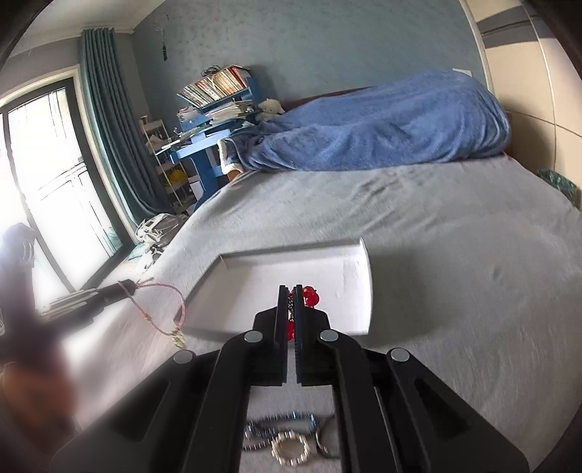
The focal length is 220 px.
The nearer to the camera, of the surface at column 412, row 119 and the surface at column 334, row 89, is the surface at column 412, row 119.
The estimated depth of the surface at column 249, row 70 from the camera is 4.7 ft.
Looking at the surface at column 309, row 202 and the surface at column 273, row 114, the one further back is the surface at column 273, row 114.
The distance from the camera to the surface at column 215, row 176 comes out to 6.6 ft.
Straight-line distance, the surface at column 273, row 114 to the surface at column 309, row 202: 3.9 ft.
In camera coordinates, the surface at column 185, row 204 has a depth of 6.9 ft.
